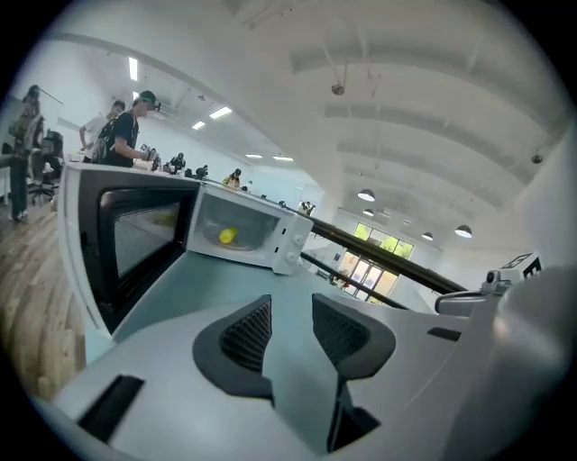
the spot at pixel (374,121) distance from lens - 231.6 centimeters
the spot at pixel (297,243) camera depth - 51.4 centimeters
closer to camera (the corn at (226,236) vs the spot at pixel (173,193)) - The spot at pixel (173,193)
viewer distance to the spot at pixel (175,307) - 21.9 centimeters
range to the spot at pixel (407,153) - 259.0 centimeters
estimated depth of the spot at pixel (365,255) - 63.9 centimeters
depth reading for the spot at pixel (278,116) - 201.1 centimeters
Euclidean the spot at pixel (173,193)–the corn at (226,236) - 27.9 centimeters
